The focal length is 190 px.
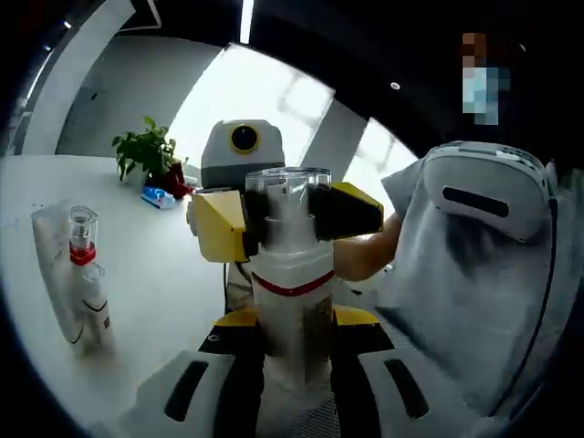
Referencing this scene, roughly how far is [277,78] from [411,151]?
2.391 metres

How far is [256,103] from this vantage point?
2.111m

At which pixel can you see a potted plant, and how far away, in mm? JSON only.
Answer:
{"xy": [145, 151], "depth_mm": 645}

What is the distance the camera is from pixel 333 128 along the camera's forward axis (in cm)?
242.0

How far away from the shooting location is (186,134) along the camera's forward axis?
1937 millimetres

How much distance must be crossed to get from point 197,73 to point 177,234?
2.413 m

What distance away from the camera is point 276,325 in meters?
0.078

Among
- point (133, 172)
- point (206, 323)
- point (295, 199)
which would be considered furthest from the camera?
point (133, 172)

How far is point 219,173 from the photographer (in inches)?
5.88

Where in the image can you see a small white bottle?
(94, 300)

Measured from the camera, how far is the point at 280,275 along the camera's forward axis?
68mm

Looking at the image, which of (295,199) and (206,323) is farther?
(206,323)

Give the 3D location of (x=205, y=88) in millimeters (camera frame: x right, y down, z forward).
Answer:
(-1147, -1661, 1838)

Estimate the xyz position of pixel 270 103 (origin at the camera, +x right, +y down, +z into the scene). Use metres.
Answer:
(-0.333, -1.487, 2.160)

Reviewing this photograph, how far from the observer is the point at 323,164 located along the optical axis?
250.1 centimetres

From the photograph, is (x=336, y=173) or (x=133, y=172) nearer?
(x=133, y=172)

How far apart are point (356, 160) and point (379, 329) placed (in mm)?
2773

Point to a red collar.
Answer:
(83, 257)

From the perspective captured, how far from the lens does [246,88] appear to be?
6.581 feet

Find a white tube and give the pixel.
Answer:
(56,273)

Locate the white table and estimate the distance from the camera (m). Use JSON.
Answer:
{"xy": [165, 273], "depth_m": 0.343}

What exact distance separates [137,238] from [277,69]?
8.704 feet
